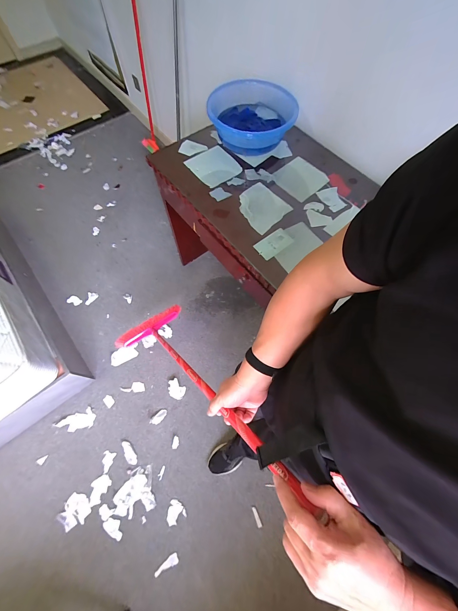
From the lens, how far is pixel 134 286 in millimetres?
1535

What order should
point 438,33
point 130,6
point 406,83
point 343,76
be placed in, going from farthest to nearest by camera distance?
point 130,6 → point 343,76 → point 406,83 → point 438,33

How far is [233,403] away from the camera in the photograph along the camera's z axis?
0.493 metres

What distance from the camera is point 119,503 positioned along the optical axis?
43.00 inches

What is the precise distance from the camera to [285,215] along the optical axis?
2.726 ft

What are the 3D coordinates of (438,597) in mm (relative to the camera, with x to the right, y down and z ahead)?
(215, 299, 249)

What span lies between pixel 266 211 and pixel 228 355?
819 mm

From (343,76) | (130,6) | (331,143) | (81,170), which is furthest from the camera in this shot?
(81,170)

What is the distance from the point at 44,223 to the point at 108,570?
2.019 meters

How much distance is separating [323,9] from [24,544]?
6.529 ft

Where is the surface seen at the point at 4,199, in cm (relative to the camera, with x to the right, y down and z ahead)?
(-156.9, -74.1, 169.5)

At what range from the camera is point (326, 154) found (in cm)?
94.4

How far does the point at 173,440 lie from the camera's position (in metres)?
1.196

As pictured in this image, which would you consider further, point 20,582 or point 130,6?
point 130,6

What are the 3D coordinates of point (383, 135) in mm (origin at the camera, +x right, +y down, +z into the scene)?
(448, -492, 703)

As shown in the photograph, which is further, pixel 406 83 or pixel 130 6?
pixel 130 6

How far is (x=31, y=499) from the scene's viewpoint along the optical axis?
1129mm

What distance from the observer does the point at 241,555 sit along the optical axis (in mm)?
1031

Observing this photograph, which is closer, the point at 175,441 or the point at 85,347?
the point at 175,441

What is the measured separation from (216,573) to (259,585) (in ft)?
0.586

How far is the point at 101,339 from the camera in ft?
4.613

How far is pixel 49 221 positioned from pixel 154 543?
202.6 cm

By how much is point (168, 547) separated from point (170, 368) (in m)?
0.753
